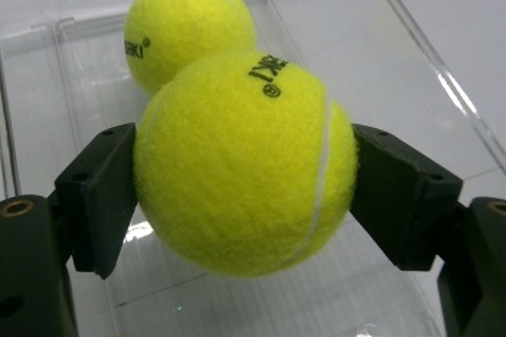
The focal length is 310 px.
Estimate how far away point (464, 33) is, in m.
0.234
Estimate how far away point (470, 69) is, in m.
0.221
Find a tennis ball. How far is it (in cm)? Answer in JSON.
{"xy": [180, 30], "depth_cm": 12.2}
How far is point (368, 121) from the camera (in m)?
0.195
